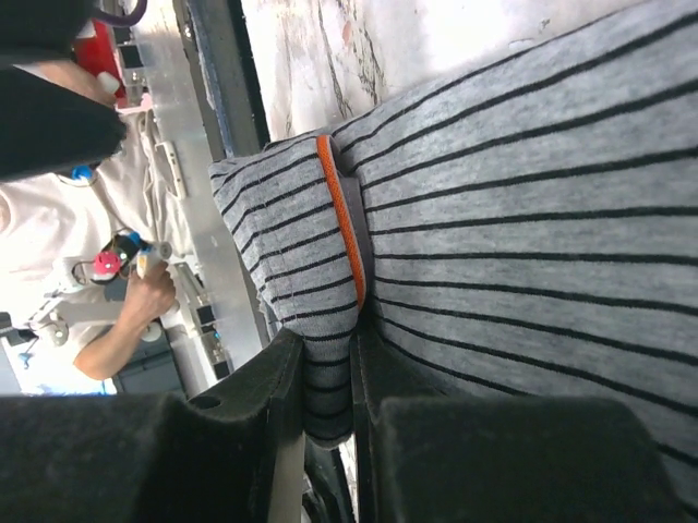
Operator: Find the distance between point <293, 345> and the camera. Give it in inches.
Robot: 4.2 in, roughly.
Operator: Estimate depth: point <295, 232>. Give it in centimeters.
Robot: Approximately 11.2 cm.
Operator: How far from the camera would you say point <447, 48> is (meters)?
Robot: 0.084 m from the camera.
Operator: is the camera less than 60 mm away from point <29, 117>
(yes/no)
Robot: No.
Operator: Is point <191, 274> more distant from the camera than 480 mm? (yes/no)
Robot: Yes.
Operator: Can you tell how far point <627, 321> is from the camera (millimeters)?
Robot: Approximately 62 mm.
